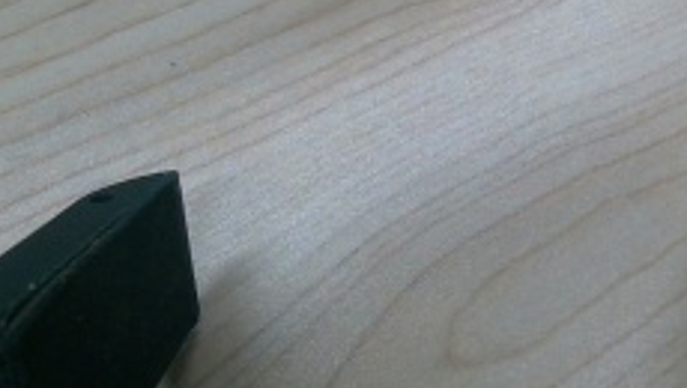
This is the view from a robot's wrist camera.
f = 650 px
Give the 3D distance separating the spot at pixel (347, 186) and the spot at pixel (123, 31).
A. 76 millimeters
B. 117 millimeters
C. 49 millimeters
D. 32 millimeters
C
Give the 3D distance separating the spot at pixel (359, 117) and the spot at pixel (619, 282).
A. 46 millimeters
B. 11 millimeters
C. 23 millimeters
A
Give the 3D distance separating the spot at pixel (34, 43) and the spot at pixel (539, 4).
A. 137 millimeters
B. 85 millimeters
B
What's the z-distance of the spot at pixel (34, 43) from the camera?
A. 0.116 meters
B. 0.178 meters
A
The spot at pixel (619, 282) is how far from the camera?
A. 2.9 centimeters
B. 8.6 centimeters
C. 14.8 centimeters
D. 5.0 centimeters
B
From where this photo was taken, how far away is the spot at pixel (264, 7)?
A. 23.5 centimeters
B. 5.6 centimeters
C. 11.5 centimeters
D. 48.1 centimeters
C
